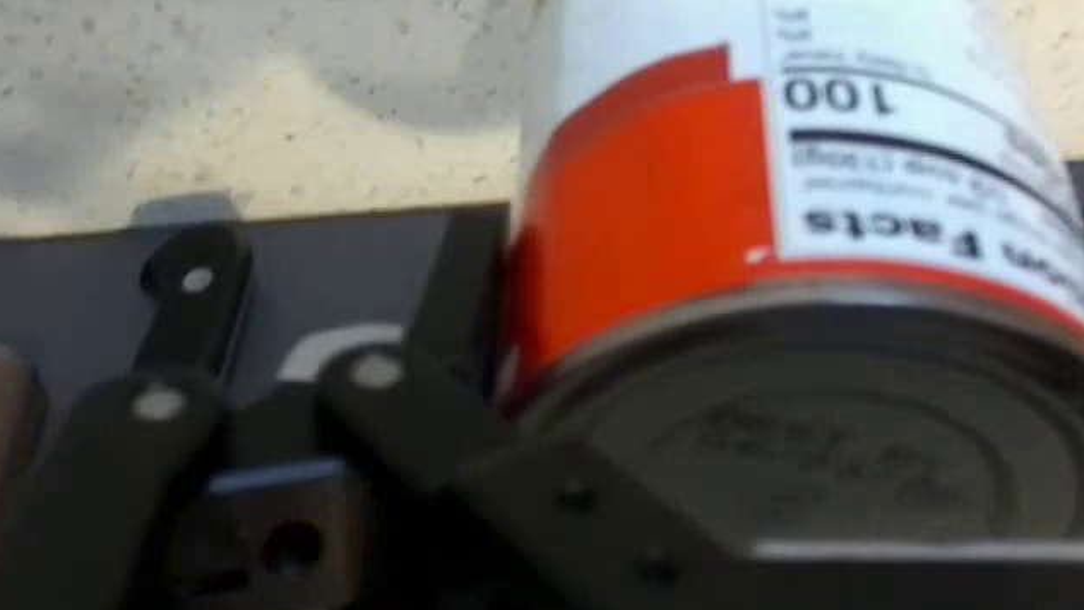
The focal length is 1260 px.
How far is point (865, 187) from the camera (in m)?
0.132
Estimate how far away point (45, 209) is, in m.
0.335
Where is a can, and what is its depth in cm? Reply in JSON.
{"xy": [815, 329], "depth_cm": 12.5}
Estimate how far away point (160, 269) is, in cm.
31.2
